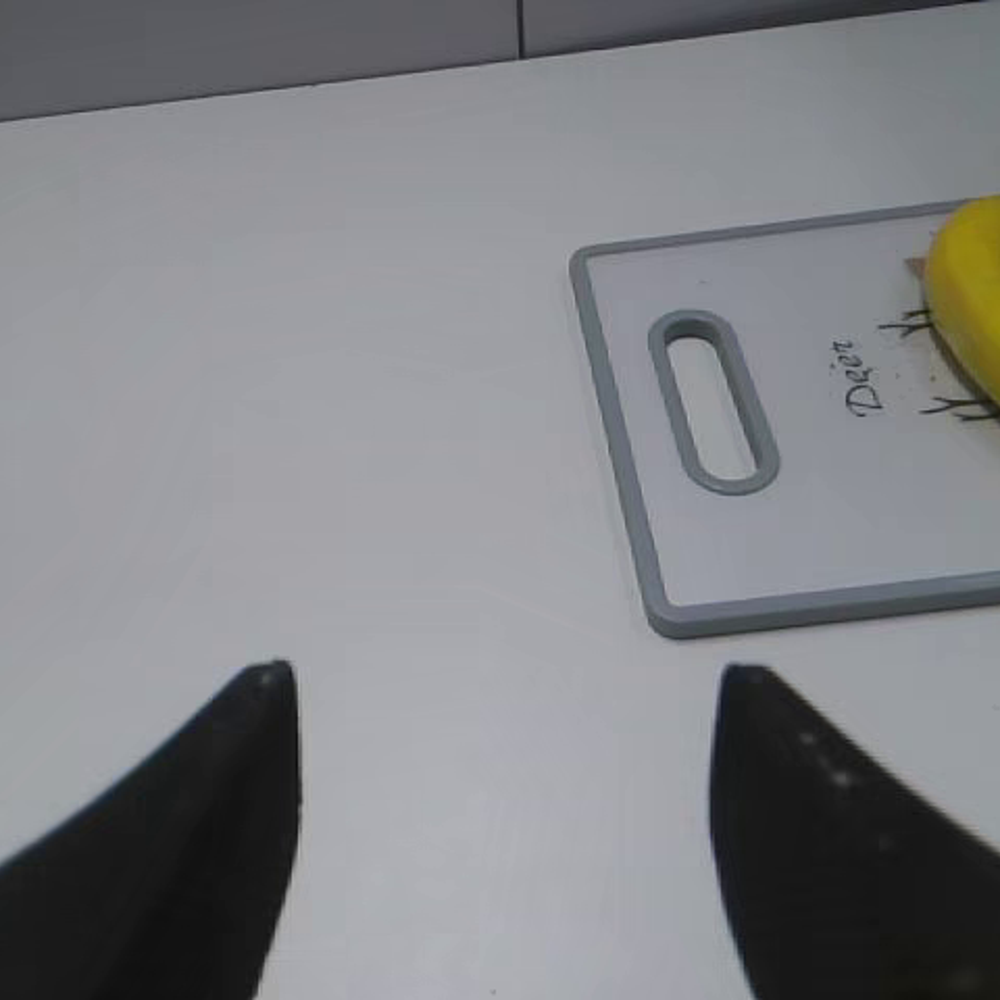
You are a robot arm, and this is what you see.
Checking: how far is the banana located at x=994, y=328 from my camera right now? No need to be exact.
42 cm

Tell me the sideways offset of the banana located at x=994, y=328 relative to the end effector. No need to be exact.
21 cm to the right

